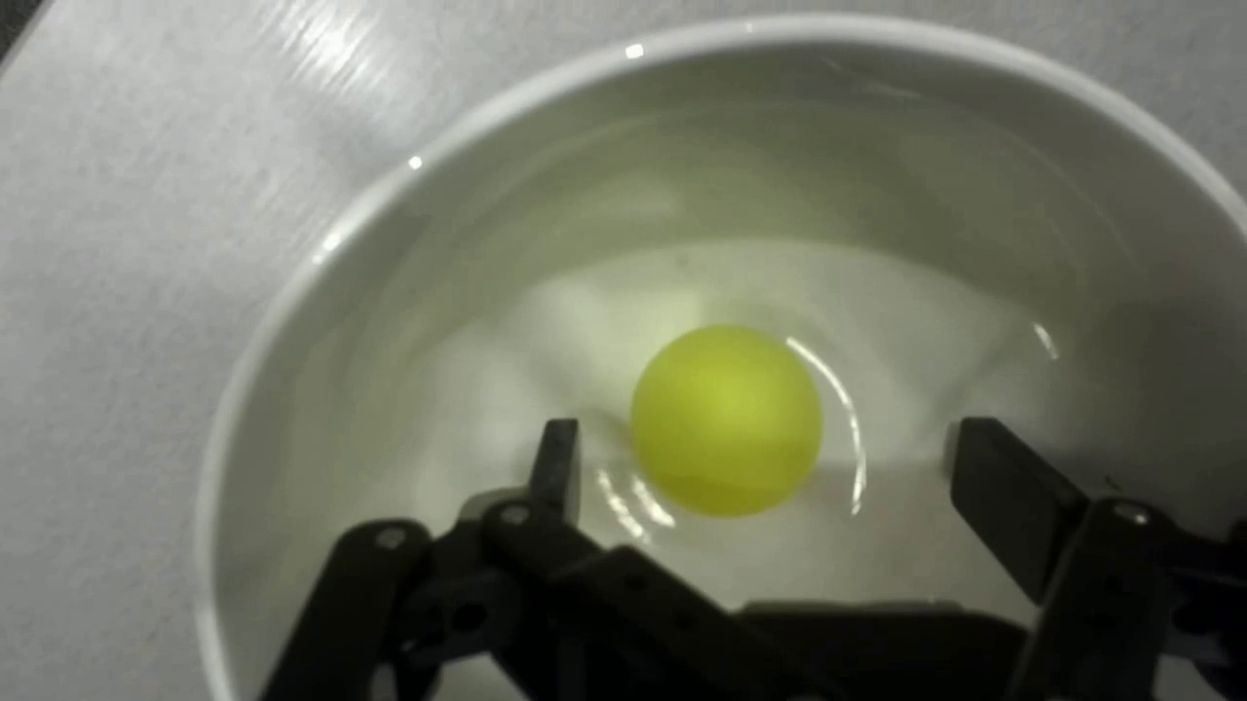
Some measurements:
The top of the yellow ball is 0.039 meters above the table.
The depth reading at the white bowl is 0.153 meters.
